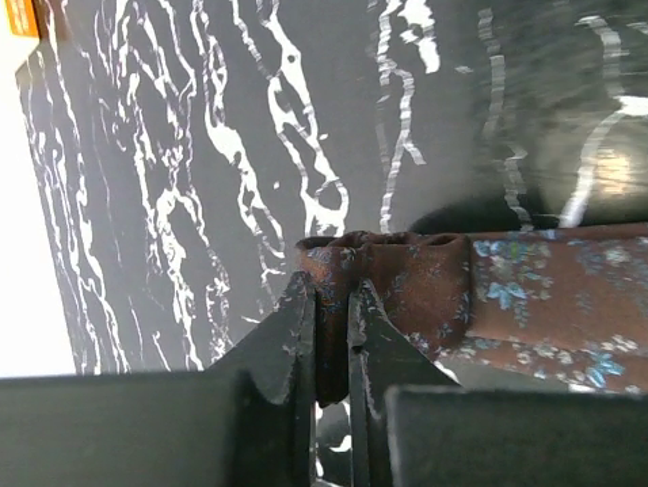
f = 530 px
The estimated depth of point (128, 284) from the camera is thirty-nine centimetres.
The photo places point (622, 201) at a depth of fourteen centimetres.
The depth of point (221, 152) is twenty-seven centimetres.
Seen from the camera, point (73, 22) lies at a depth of thirty-eight centimetres.
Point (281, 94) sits twenty-three centimetres from the camera.
